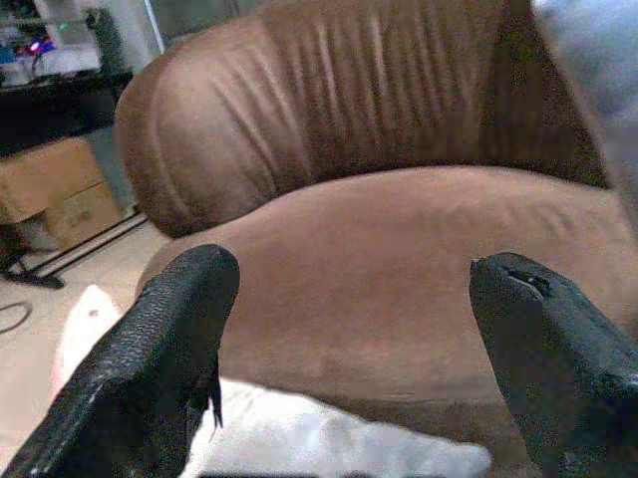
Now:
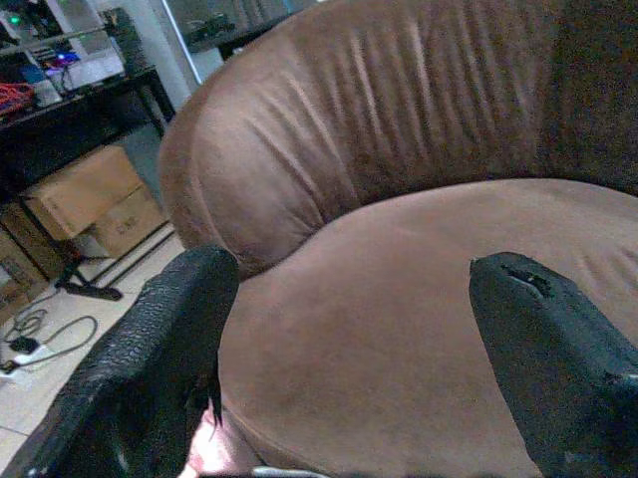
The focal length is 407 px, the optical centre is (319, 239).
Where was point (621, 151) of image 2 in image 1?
[546, 136]
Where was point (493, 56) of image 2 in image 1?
[442, 51]
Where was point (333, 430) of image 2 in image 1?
[255, 332]
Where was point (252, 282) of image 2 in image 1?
[200, 236]
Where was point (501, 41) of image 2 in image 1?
[450, 38]
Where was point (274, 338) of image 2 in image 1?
hidden
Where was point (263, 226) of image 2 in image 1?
[215, 182]
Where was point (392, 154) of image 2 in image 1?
[347, 135]
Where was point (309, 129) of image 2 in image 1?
[270, 101]
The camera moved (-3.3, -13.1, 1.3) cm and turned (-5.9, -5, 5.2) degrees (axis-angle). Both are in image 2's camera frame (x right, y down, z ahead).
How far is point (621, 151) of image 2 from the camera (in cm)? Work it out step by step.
In image 1: (546, 136)
Lens distortion: small
Without the rotation = (546, 136) rotated by (5.9, 5, -5.2) degrees = (591, 59)
Parallax in y = 59 − 151 = -92 px
Pixels from centre = 59 − 239 = -180 px
Depth = (focal length × move down − pixels from centre × move ahead) / parallax = (407 × (-13.1) − (-180) × 1.3) / (-92) = (-5331.7 − (-234)) / (-92) = -5097.7 / (-92) = 55.4 cm
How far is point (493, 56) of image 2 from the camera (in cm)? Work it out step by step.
In image 1: (442, 51)
Lens distortion: small
Without the rotation = (442, 51) rotated by (5.9, 5, -5.2) degrees = (469, -23)
Parallax in y = -23 − 56 = -79 px
Pixels from centre = -23 − 239 = -262 px
Depth = (focal length × move down − pixels from centre × move ahead) / parallax = (407 × (-13.1) − (-262) × 1.3) / (-79) = (-5331.7 − (-340.6)) / (-79) = -4991.1 / (-79) = 63.2 cm
